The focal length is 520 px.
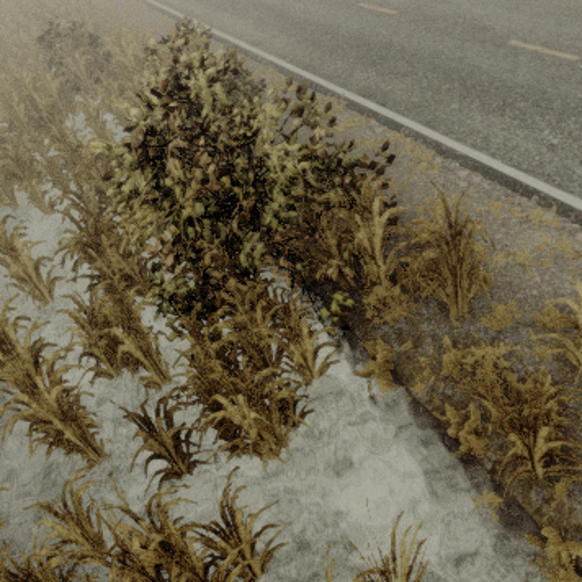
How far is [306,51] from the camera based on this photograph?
44.3 feet

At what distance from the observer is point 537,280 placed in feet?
22.5

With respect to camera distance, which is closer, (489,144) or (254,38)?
(489,144)

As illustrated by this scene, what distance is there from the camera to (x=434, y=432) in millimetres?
6210

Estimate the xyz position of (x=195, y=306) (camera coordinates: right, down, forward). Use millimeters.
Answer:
(-1203, 147, 6912)

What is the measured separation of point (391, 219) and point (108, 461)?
4.80m

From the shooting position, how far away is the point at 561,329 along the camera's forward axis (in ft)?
20.7

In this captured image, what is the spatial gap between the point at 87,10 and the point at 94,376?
17903 millimetres

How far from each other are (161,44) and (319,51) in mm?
4952

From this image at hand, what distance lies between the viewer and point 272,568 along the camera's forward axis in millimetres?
5913

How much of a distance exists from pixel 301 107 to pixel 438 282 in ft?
9.98

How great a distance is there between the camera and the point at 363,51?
12.6 m

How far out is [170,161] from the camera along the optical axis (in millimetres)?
5414

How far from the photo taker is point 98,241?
8178 millimetres

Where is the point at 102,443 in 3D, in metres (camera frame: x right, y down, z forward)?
(-2.27, 1.79, 6.90)

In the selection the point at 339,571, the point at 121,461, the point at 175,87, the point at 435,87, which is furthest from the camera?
the point at 435,87

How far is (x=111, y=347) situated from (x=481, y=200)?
6.00 meters

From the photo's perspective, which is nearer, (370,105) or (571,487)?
(571,487)

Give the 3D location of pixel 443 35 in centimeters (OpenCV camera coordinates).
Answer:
(383, -640, 1203)

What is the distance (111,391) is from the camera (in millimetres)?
8023

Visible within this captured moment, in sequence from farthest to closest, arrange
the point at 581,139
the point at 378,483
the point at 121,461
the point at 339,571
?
1. the point at 581,139
2. the point at 121,461
3. the point at 378,483
4. the point at 339,571

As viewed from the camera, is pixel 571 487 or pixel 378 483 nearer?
pixel 571 487

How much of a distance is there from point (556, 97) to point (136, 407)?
8.90m
